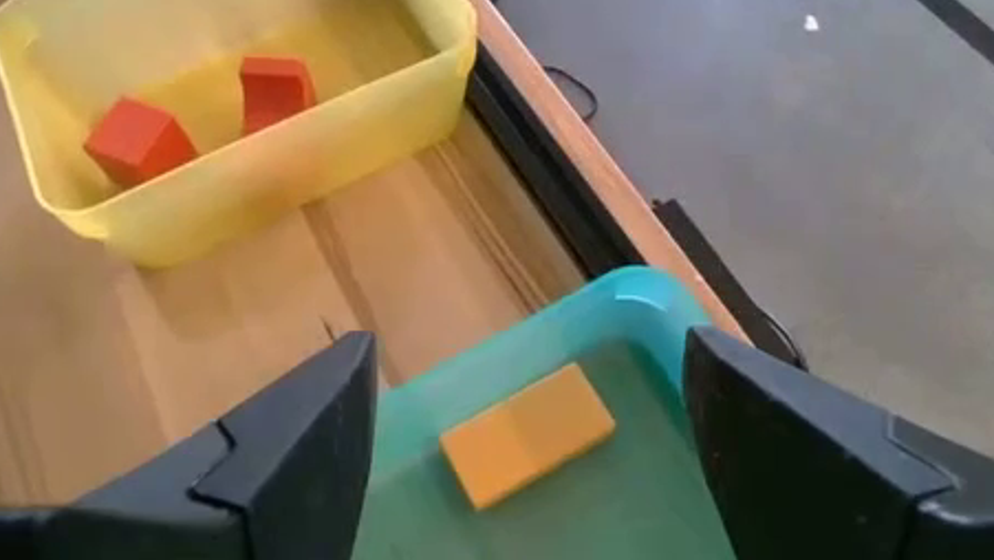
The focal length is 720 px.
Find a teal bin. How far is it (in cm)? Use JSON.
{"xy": [596, 552], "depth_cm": 26.3}
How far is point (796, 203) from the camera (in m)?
1.336
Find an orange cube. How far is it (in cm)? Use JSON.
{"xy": [276, 87], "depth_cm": 33.5}
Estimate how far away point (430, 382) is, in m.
0.238
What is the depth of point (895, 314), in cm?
123.1
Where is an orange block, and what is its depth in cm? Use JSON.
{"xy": [552, 422], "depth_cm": 27.0}
